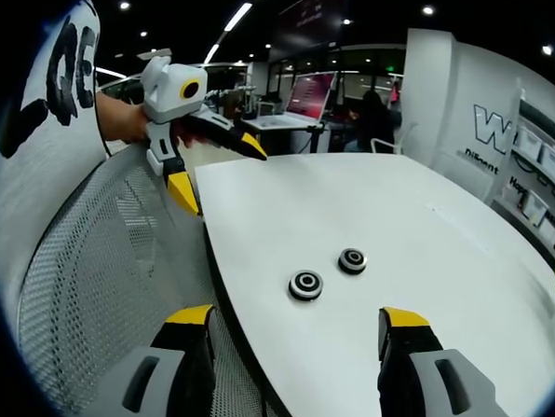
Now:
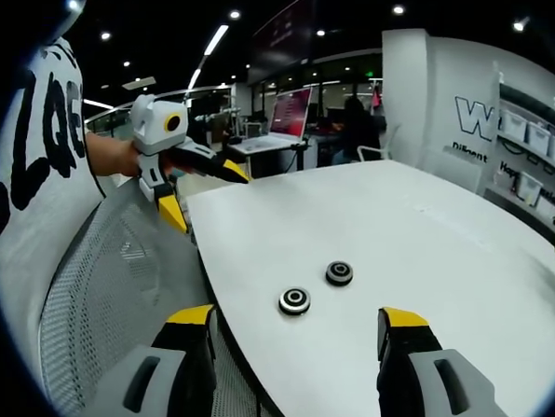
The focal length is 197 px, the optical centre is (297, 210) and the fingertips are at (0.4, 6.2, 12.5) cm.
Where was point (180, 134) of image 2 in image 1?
[196, 102]
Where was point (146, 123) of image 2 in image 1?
[160, 88]
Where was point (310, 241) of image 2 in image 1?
[323, 224]
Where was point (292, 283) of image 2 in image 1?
[304, 266]
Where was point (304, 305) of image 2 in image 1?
[315, 291]
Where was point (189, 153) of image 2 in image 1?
[205, 122]
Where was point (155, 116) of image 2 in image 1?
[170, 80]
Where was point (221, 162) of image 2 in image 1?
[239, 135]
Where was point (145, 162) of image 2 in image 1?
[155, 131]
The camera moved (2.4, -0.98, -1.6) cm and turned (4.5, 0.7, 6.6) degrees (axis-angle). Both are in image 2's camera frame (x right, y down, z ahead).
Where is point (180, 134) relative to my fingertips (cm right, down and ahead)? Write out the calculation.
In image 1: (196, 102)
Lens distortion: too large to triangulate
Estimated depth: about 22.9 cm
Right of the camera: about -16.6 cm
Down from the camera: about -10.8 cm
Offset = (right, down, depth) - fingertips = (-16.6, -10.8, 22.9) - (0.4, 6.2, 12.5) = (-17.0, -17.0, 10.4) cm
Is that point where the fingertips would close? no
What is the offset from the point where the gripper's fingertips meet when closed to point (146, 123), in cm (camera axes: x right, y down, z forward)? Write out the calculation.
In image 1: (160, 88)
Lens distortion: too large to triangulate
Estimated depth: about 17.7 cm
Right of the camera: about -19.0 cm
Down from the camera: about -11.0 cm
Offset = (right, down, depth) - fingertips = (-19.0, -11.0, 17.7) - (0.4, 6.2, 12.5) = (-19.4, -17.2, 5.2) cm
Is that point where the fingertips would close? no
